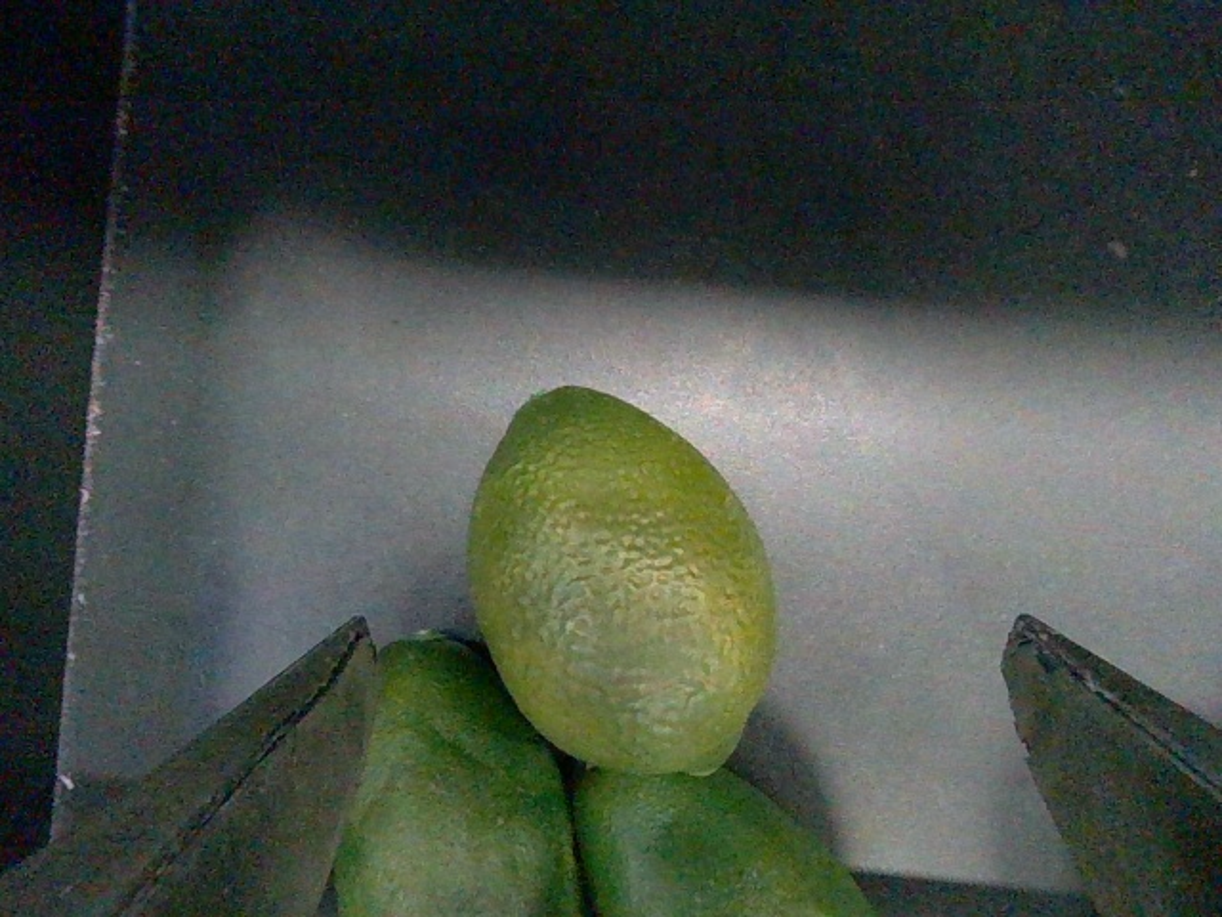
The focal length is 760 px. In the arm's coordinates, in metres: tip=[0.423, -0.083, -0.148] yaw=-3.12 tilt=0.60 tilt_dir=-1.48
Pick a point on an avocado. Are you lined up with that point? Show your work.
Avocado: at (621, 575)
Spot straight below the gripper: (663, 606)
Gap right in the picture: about -0.008 m
Gap up in the picture: about 0.005 m
Picture right, in the arm's axes = (cos(yaw), sin(yaw)) = (cos(-3.12), sin(-3.12)) = (-1.000, -0.022)
Picture up, in the arm's axes = (-sin(yaw), cos(yaw)) = (0.022, -1.000)
Move = gap right * picture right + gap up * picture up = -0.008 * (-1.000, -0.022) + 0.005 * (0.022, -1.000) = (0.008, -0.005) m
Goal = tip + move = (0.423, -0.083) + (0.008, -0.005) = (0.431, -0.088) m
Distance to move = sqrt(0.008^2 + (-0.005)^2) = 0.009 m
Lined up (within 0.02 m)? 0.009 < 0.02, so yes
